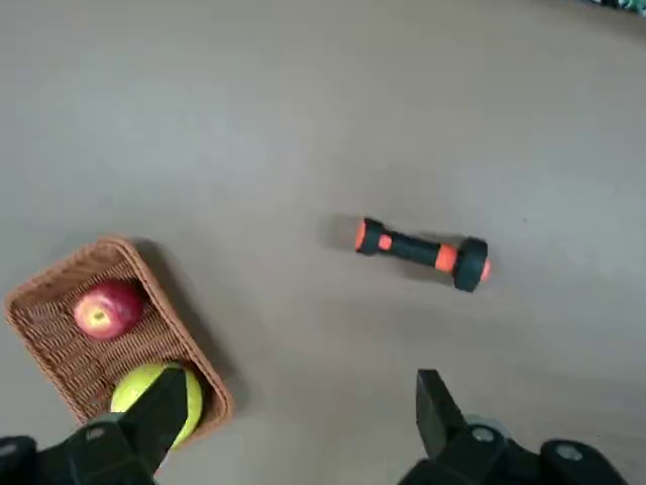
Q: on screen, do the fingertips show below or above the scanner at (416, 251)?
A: The fingertips appear below the scanner at (416, 251) in the shot.
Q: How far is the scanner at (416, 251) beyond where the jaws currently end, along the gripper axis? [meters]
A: The axial distance from the jaws to the scanner at (416, 251) is 0.354 m.
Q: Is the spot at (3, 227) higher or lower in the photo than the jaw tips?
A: In the photo, the spot at (3, 227) appears higher than the jaw tips.
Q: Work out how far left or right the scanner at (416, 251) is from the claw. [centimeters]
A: The side offset from the fingertips to the scanner at (416, 251) works out to 12.0 cm right.
